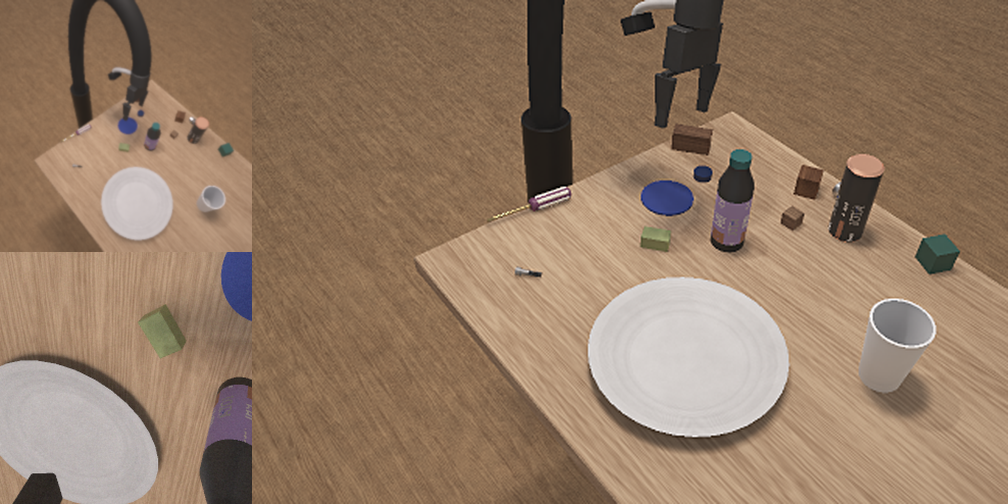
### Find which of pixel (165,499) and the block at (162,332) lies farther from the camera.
In this photo, of pixel (165,499) and the block at (162,332), the more distant one is pixel (165,499).

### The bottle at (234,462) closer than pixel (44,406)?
yes

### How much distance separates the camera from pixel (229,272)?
The image puts pixel (229,272) at a depth of 9.6 in.

